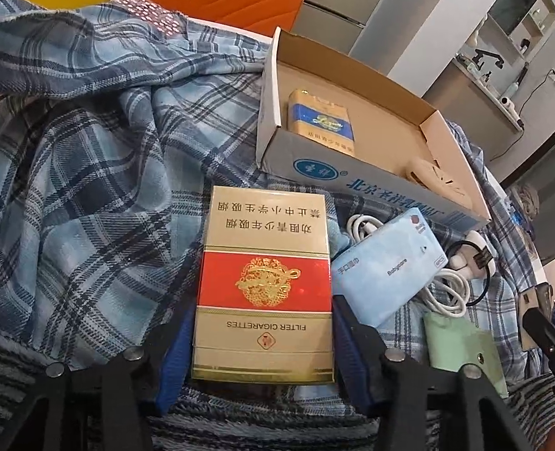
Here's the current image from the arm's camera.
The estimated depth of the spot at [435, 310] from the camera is 17 centimetres.
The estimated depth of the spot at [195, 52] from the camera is 23 centimetres.
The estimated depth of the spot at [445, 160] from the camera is 29 centimetres.
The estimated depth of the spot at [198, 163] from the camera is 15 centimetres.
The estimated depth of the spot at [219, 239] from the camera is 12 centimetres.
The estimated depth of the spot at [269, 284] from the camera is 11 centimetres.
